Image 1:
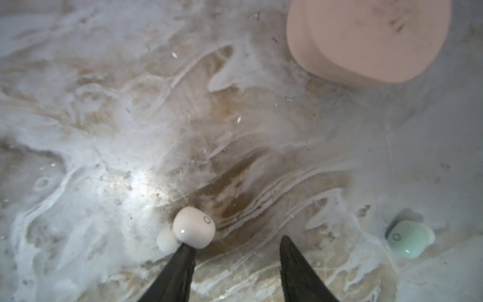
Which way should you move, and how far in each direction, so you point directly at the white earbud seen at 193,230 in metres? left by 0.021 metres, up by 0.015 metres
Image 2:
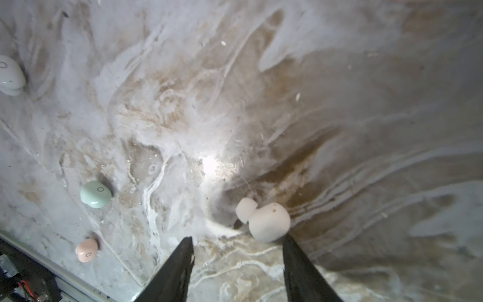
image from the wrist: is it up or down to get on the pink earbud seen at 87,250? down
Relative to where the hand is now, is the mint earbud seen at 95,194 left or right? left
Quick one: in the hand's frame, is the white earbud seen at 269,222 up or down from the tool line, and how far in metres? up by 0.014 metres
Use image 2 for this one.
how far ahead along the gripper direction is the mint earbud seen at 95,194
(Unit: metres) 0.038 metres
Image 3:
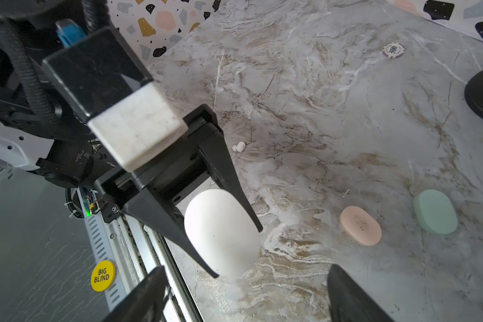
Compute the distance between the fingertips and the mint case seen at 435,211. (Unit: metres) 0.334 metres
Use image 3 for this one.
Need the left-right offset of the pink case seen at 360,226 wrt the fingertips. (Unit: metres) right by 0.171 metres
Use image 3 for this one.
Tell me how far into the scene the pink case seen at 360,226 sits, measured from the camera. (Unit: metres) 0.302 metres
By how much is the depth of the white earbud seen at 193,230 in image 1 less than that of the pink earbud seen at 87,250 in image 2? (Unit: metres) 0.073 metres
